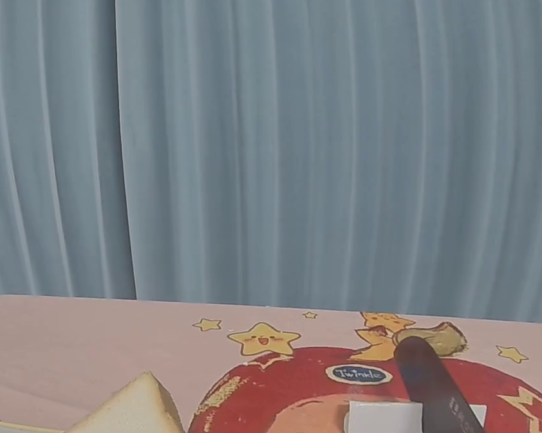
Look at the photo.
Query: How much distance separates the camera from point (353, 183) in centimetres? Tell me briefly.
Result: It's roughly 91.6 cm from the lens.
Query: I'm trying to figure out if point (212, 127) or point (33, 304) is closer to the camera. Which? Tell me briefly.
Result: Point (33, 304), it seems.
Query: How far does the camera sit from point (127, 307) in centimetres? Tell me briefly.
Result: Somewhere near 45.2 cm.
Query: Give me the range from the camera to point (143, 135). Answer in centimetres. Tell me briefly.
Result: 91.7 cm, roughly.
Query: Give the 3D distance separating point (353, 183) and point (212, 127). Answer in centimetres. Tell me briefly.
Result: The distance is about 40.2 cm.
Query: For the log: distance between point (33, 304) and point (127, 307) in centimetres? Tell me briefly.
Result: Around 18.5 cm, point to point.
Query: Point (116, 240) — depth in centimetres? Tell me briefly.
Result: Its depth is about 96.7 cm.
